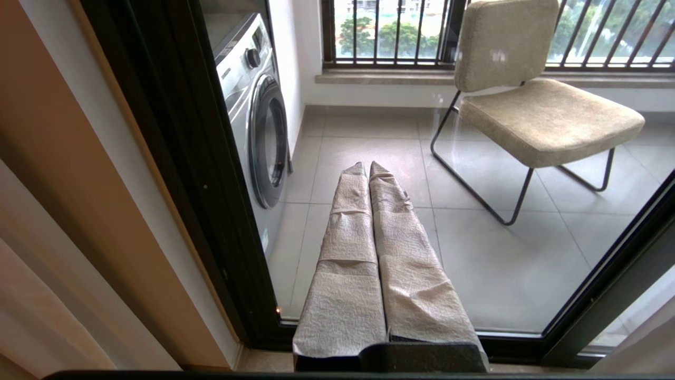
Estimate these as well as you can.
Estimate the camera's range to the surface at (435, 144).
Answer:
188.6 cm
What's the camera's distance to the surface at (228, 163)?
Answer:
66.2 cm
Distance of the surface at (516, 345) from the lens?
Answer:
105.0 cm
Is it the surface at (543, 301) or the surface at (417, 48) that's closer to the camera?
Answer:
The surface at (543, 301)
